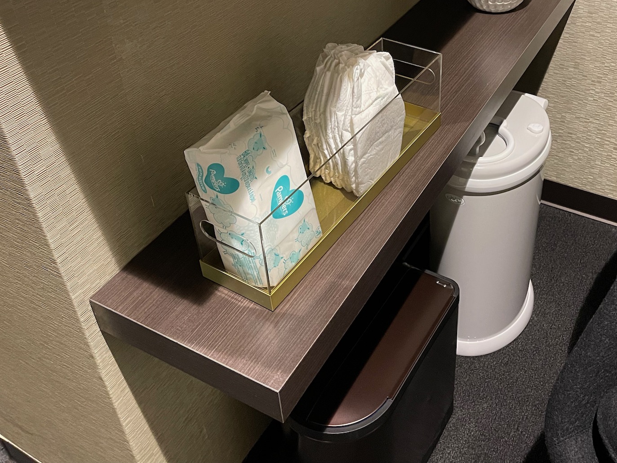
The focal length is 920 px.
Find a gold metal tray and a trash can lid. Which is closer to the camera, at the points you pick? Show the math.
Gold metal tray: at (330, 213), depth ≈ 99.0 cm
Trash can lid: at (507, 147), depth ≈ 132.9 cm
Comparison: 99.0 < 132.9
Answer: gold metal tray
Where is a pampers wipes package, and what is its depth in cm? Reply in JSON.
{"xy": [256, 191], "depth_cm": 90.1}
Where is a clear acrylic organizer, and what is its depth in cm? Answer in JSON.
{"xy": [335, 205], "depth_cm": 100.2}
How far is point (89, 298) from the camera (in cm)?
93.8
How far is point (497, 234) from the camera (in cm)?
135.3
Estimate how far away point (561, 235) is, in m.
1.689
